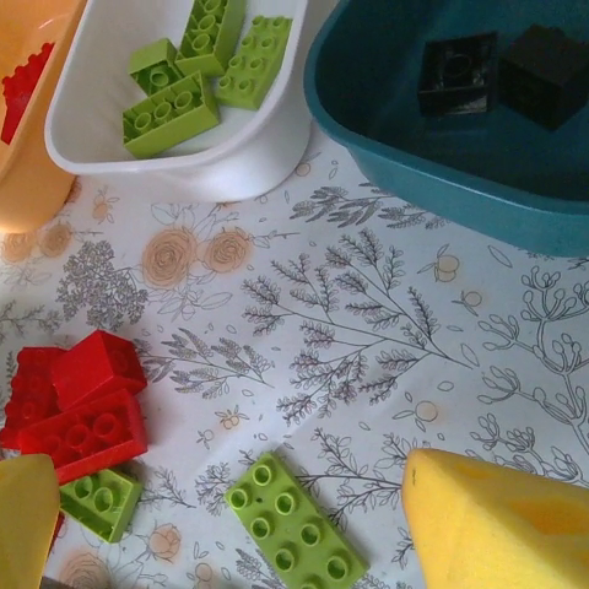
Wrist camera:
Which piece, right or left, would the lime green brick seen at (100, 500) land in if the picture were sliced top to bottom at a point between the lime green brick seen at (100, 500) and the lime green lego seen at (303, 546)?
left

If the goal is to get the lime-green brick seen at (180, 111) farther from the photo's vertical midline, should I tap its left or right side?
right

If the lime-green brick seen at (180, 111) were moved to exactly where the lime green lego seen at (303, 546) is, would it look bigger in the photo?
yes

